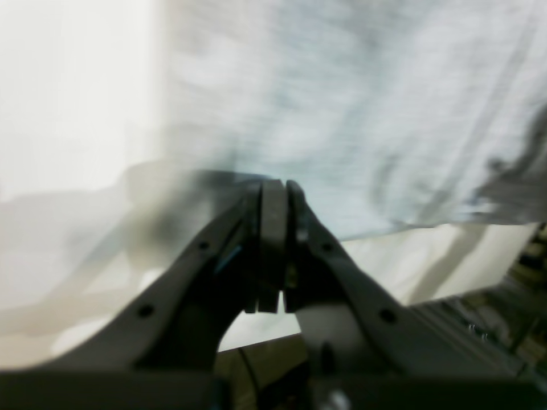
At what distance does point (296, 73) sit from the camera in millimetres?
157

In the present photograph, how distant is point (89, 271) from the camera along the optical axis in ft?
0.51

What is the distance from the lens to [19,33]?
10.4 cm

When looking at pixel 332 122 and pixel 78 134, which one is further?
pixel 332 122

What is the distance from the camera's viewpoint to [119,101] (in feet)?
0.42

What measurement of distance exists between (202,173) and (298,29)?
0.276 ft

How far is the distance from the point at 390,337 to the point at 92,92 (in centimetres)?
13.3

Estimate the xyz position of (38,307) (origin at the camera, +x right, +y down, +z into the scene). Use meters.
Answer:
(-0.114, 0.050, 0.148)

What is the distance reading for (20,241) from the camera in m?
0.13

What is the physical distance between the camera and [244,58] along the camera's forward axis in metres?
0.14

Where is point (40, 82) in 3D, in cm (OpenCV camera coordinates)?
(-8.4, -4.4, 11.2)

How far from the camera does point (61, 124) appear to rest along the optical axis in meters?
0.12

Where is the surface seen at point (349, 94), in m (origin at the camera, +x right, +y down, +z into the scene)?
(0.042, -0.062, 0.173)

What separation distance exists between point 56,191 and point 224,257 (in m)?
0.09

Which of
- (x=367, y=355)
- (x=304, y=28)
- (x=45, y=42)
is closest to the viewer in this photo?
(x=367, y=355)

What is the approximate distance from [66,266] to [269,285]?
110 mm

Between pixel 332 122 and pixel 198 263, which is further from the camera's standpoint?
pixel 332 122

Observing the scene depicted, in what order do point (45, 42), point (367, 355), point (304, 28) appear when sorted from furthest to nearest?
point (304, 28), point (45, 42), point (367, 355)

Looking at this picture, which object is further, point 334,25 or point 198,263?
point 334,25

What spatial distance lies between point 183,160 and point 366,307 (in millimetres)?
119

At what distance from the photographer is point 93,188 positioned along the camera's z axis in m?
0.14

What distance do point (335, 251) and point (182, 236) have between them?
11.3 cm

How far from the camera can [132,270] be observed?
17.0 cm
